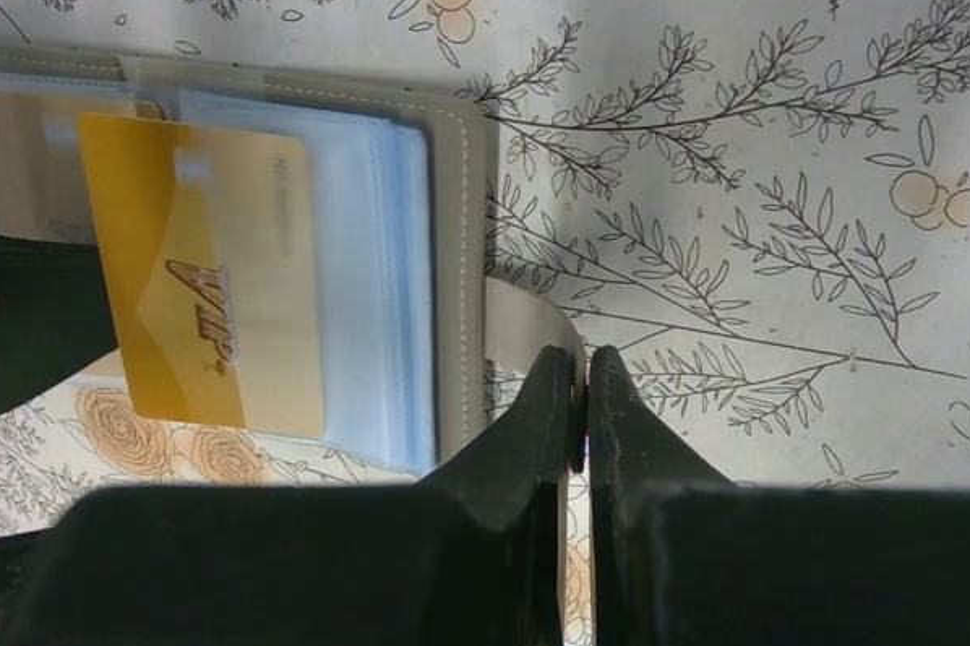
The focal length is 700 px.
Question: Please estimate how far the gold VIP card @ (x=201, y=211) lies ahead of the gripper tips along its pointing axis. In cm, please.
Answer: 3.6

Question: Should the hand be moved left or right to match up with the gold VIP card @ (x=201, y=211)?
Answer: left

